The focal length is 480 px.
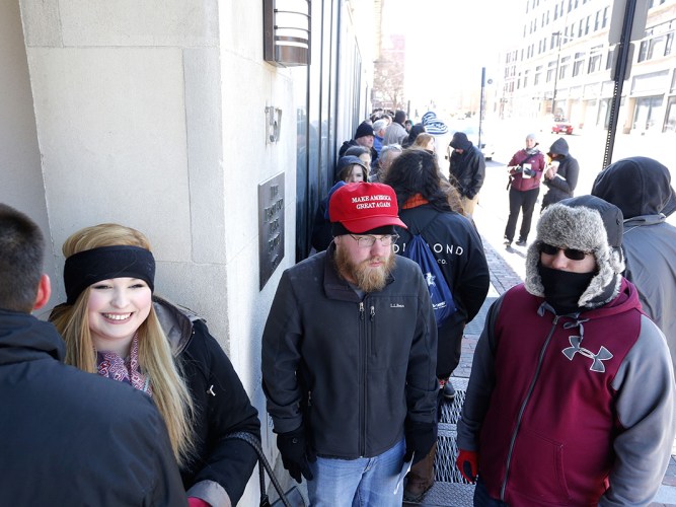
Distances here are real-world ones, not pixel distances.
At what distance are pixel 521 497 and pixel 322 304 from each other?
116 cm

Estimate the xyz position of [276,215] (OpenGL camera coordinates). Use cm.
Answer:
(-39, 24, -300)

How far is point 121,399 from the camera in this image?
1.03 meters

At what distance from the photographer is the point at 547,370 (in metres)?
1.94

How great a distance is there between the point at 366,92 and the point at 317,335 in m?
26.6

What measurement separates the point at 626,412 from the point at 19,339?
1931 millimetres

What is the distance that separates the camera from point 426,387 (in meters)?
2.38

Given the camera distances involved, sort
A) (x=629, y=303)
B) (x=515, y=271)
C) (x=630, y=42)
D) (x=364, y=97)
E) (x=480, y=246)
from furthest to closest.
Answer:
(x=364, y=97) > (x=515, y=271) > (x=630, y=42) > (x=480, y=246) > (x=629, y=303)

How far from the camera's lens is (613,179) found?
2.74 m

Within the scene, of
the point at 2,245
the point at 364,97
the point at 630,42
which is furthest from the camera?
the point at 364,97

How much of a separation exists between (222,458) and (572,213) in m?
1.66

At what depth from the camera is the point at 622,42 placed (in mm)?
4076

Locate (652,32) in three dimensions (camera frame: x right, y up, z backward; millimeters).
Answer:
(28320, 19886, -43991)

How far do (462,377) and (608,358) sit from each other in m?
3.05

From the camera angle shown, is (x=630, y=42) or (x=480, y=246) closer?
(x=480, y=246)

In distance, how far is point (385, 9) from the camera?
33.4 meters

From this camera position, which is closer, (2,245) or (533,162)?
(2,245)

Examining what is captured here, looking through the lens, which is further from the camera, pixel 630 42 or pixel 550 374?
pixel 630 42

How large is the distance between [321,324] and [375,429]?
0.56 m

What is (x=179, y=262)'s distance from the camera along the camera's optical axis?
6.92 feet

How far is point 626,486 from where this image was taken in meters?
1.81

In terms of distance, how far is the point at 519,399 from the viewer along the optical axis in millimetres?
2030

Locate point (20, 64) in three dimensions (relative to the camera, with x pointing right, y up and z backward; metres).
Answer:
(-1.32, 0.79, -1.99)
